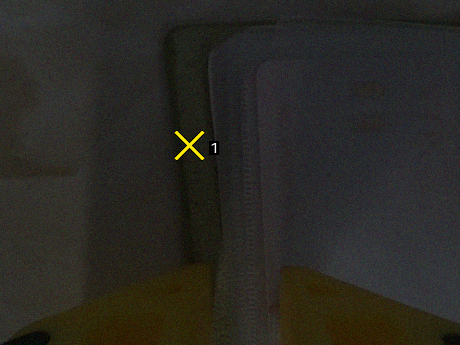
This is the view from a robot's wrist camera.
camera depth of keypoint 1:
9.4 centimetres.
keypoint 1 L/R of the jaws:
Left.
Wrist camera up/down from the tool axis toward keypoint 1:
Up.
